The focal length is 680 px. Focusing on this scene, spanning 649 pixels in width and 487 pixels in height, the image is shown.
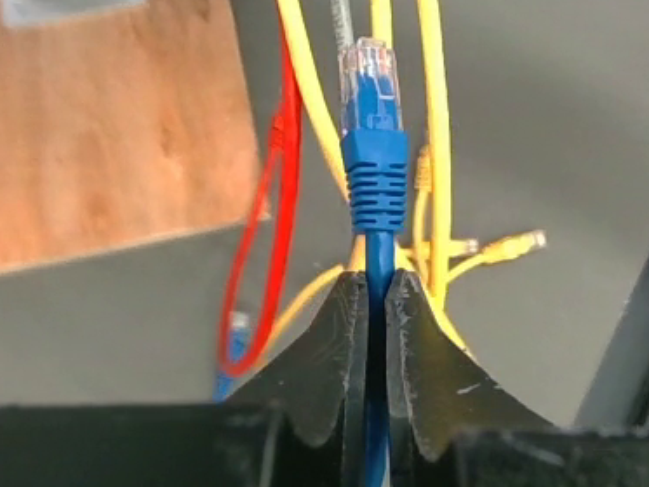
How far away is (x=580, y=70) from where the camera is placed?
1.578 ft

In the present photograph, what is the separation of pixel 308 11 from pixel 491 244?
8.53 inches

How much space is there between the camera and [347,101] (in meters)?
0.153

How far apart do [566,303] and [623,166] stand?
4.32 inches

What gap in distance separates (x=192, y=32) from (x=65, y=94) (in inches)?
3.82

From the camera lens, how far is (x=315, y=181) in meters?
0.468

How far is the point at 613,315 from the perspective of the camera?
44.6cm

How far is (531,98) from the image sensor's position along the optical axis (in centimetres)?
47.7

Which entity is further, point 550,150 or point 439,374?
point 550,150

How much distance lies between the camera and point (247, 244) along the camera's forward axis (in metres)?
0.448

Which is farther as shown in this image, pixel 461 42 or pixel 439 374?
pixel 461 42

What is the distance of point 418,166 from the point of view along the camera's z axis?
0.461 meters

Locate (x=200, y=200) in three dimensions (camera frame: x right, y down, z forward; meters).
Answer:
(-0.081, -0.029, 0.457)

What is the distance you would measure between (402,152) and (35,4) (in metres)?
0.430

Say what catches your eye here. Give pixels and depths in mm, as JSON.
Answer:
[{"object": "brown wooden board", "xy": [70, 113], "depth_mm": 470}, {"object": "blue plug", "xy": [373, 113], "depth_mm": 149}]

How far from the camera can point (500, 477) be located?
0.106ft

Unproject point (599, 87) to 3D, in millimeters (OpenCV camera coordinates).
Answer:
(202, -114, 478)

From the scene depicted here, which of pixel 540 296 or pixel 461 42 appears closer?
pixel 540 296
